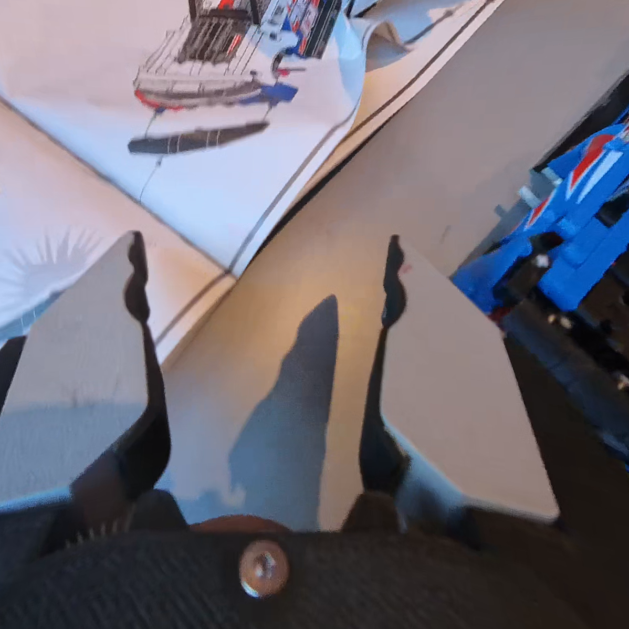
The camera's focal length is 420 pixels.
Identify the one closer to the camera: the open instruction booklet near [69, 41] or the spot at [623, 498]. The spot at [623, 498]
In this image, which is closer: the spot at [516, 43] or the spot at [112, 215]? The spot at [112, 215]
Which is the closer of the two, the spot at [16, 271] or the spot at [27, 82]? The spot at [16, 271]
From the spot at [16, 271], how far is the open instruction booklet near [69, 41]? 12.2cm
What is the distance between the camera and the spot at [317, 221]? 20.6cm
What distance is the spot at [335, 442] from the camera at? 19.1cm
